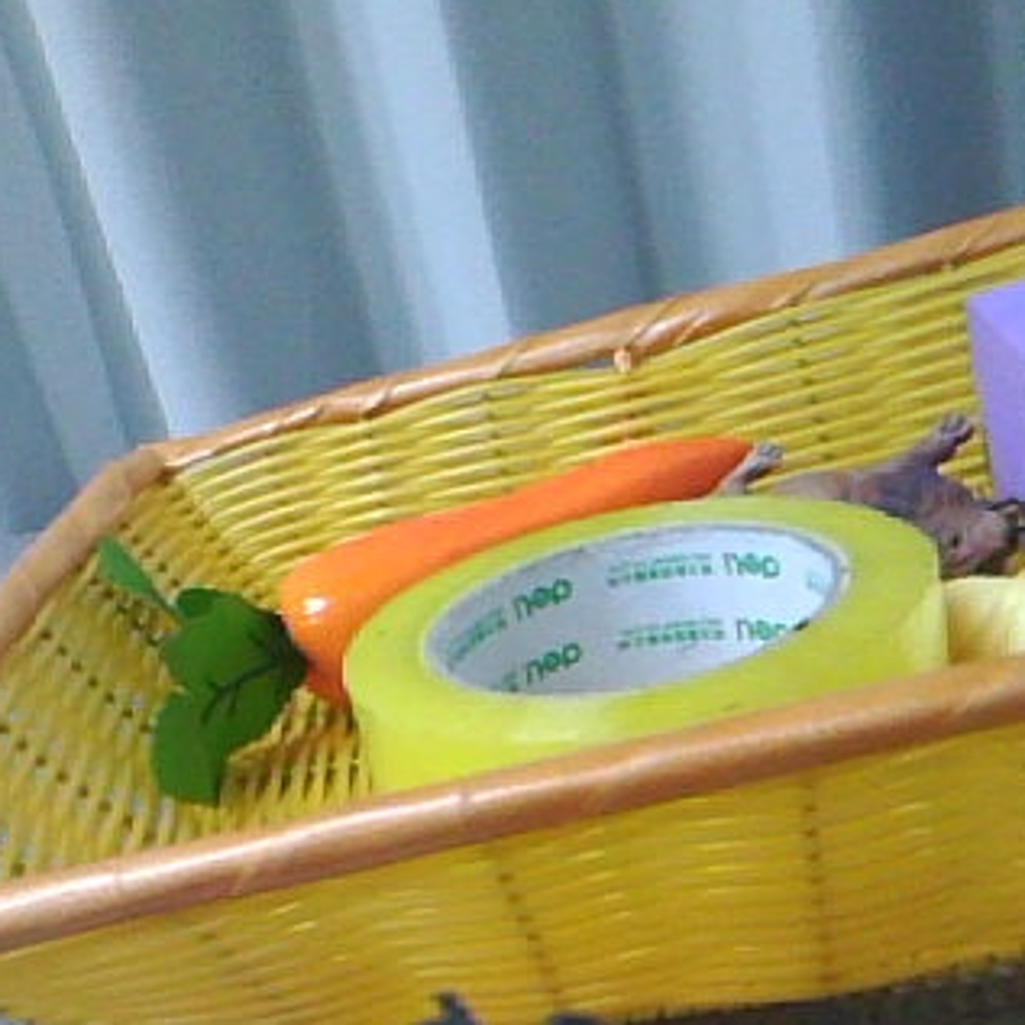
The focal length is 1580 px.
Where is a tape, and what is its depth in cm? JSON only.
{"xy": [645, 632], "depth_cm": 34.3}
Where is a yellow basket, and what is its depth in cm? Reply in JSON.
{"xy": [509, 881], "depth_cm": 23.0}
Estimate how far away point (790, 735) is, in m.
0.21
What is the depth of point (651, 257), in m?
0.67
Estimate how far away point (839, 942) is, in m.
0.25
